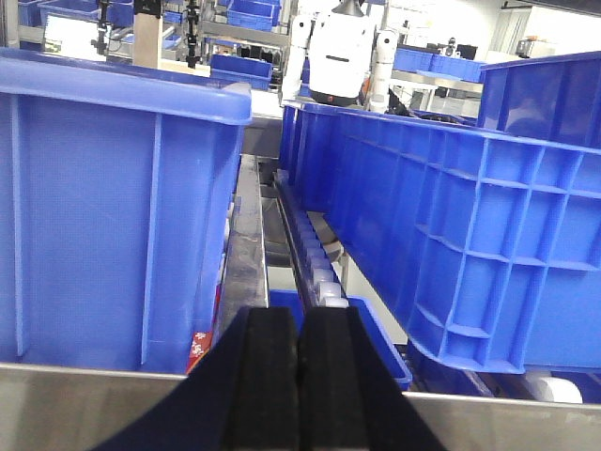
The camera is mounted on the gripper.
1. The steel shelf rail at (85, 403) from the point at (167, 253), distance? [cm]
8.4 cm.
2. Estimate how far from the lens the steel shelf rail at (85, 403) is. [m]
0.235 m.
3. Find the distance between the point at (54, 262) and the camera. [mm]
243 mm.
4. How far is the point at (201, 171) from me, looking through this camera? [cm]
24.0 cm.
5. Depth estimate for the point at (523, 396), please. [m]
0.350 m.
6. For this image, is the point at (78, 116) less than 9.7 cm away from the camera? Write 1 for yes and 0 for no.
0
